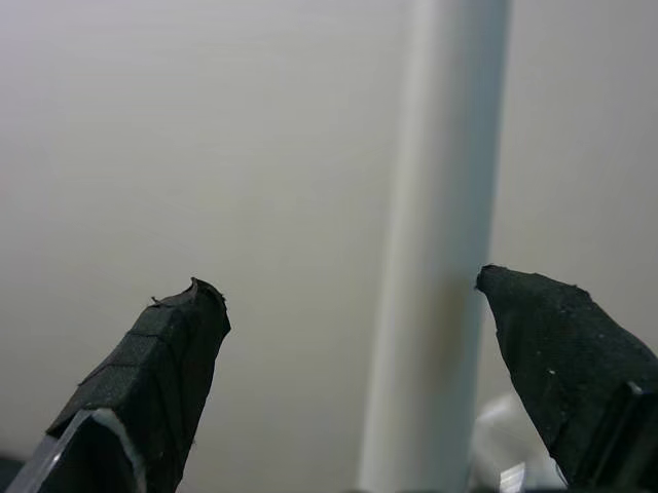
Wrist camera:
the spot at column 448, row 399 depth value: 11 cm
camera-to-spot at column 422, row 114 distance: 11 cm
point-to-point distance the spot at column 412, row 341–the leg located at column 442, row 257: 2 cm
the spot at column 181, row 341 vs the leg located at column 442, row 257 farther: the leg located at column 442, row 257
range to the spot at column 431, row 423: 11 cm
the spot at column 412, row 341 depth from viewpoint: 11 cm
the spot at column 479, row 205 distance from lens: 11 cm
